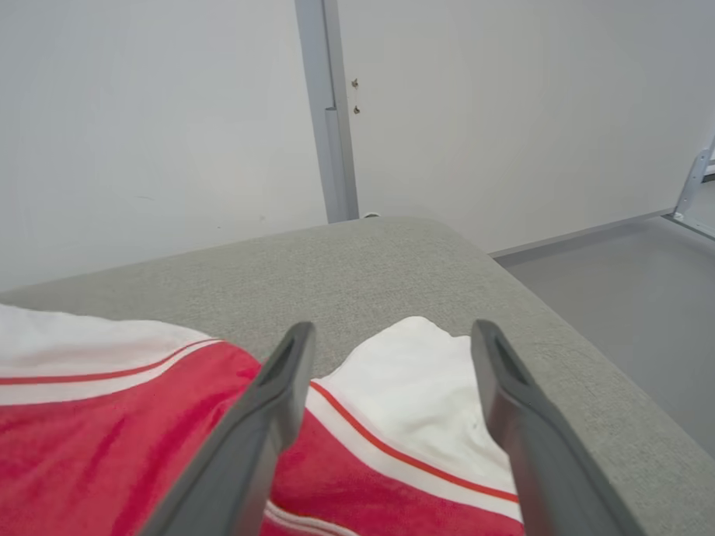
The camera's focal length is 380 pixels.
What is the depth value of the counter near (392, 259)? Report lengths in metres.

About 0.378 m

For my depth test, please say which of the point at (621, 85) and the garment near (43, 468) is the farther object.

The point at (621, 85)

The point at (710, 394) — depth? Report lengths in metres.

About 0.649 m

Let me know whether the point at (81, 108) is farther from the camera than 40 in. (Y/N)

N

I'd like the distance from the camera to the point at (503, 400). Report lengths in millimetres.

About 78 mm

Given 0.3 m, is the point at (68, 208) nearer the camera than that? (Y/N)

N

